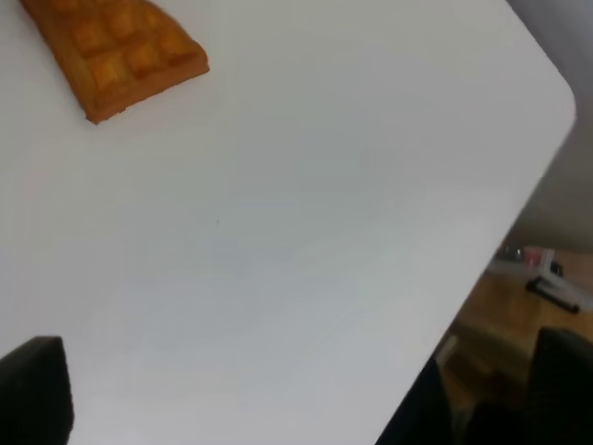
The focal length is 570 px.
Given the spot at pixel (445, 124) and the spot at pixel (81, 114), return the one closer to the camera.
The spot at pixel (81, 114)
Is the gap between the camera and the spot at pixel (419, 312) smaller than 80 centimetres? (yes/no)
Yes
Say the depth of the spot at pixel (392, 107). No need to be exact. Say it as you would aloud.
Forty-two centimetres
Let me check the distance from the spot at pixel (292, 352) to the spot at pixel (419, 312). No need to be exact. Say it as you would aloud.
Eleven centimetres
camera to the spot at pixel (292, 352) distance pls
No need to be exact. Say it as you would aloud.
Thirty-nine centimetres
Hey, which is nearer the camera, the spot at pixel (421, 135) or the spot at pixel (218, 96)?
The spot at pixel (218, 96)
